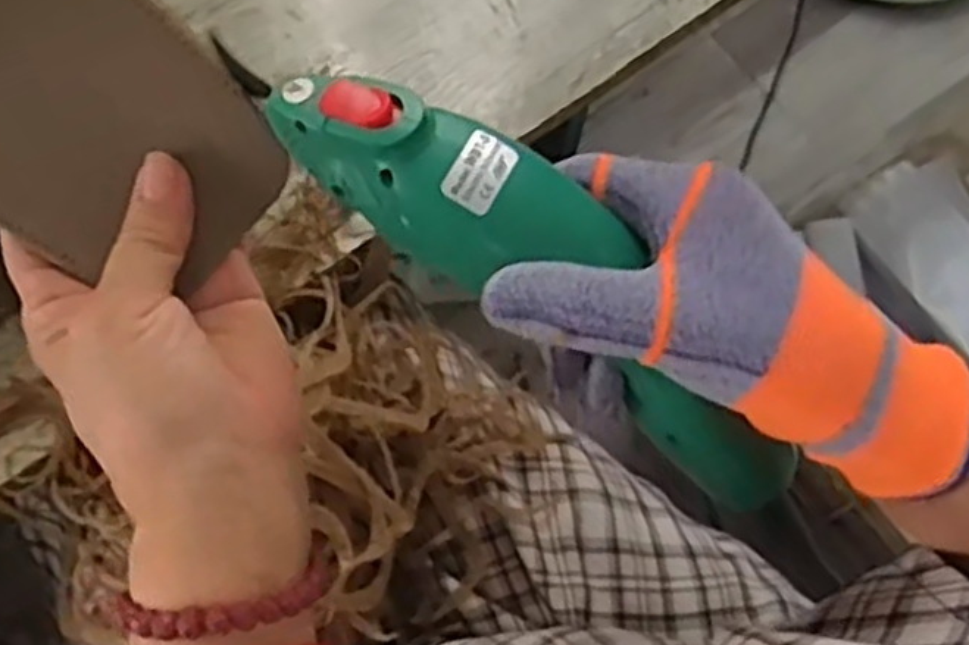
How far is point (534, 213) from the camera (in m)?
0.317
